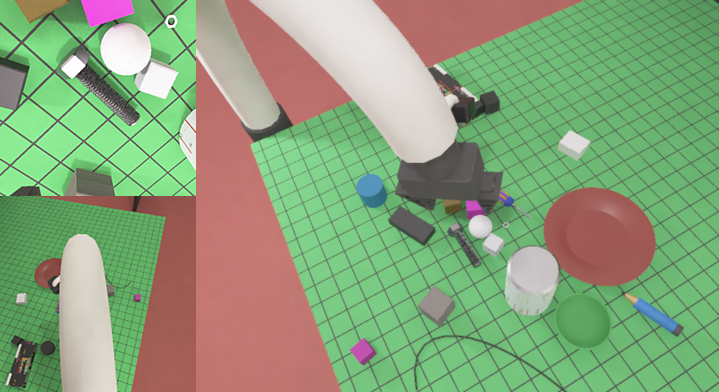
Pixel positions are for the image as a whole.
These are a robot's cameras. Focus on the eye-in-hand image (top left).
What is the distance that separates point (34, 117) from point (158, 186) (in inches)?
6.27

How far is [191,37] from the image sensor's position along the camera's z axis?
23.7cm

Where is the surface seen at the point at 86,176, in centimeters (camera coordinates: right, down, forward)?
(-1.1, 8.0, 26.9)

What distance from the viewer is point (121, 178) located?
28.9 cm

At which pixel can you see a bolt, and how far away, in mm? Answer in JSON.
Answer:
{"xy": [95, 84], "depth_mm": 227}

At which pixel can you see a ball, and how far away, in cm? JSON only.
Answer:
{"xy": [126, 48], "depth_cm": 19.7}

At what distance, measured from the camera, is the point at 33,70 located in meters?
0.238

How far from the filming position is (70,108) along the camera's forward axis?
253 millimetres

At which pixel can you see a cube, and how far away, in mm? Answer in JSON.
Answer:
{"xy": [156, 78], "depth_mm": 221}

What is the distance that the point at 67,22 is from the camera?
0.225m

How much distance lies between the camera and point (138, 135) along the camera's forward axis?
27.0 centimetres

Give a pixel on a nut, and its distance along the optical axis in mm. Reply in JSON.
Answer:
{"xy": [174, 21], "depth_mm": 227}

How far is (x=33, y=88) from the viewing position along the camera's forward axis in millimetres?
243

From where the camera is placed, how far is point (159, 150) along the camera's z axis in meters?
0.279

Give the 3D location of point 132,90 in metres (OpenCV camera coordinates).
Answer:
(0.033, -0.007, 0.251)
